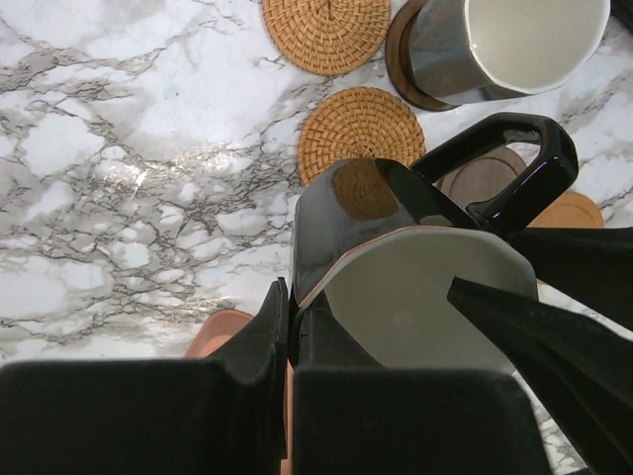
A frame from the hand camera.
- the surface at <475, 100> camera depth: 250 mm
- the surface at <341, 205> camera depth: 139 mm
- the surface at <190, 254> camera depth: 321 mm
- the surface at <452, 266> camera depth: 137 mm
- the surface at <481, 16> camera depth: 200 mm
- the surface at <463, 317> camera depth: 149 mm
